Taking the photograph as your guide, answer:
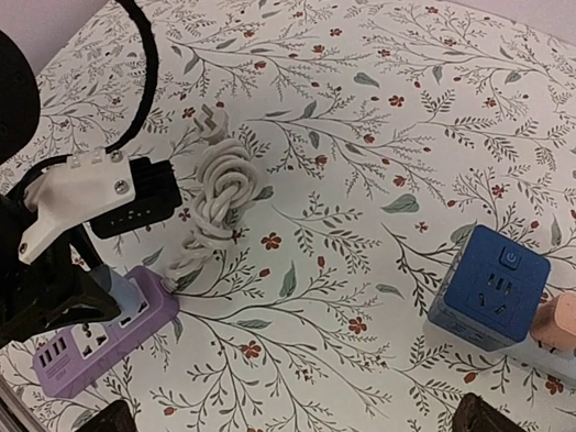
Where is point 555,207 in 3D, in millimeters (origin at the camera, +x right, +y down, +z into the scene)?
(256, -11, 297)

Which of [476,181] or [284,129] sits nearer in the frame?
[476,181]

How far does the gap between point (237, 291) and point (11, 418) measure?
30.4 cm

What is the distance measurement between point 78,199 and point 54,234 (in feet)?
0.071

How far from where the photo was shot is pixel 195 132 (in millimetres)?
404

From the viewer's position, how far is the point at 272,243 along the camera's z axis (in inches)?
13.01

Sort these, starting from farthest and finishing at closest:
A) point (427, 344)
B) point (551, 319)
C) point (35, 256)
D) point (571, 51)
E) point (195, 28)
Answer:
1. point (195, 28)
2. point (571, 51)
3. point (427, 344)
4. point (551, 319)
5. point (35, 256)

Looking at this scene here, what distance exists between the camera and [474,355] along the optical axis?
0.259m

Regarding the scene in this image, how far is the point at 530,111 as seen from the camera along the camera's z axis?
0.347 m

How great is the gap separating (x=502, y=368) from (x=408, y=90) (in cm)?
29.3

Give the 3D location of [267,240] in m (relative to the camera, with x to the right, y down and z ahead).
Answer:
(-0.018, 0.021, 0.332)

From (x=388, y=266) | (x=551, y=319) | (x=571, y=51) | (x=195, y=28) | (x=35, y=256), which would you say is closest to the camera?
(x=35, y=256)

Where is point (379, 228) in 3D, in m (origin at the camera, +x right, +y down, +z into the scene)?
(0.080, 0.010, 0.319)

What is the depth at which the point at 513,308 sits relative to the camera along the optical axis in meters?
0.191

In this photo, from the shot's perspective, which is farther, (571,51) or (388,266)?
(571,51)

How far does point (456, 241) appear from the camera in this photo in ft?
0.992

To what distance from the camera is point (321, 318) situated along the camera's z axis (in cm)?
29.4

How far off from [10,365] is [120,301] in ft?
0.727

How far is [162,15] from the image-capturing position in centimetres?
54.0

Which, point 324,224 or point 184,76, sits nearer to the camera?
point 324,224

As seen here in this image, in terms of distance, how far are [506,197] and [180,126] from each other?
0.352m

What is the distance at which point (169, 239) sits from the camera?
1.148 ft

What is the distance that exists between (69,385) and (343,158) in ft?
1.096
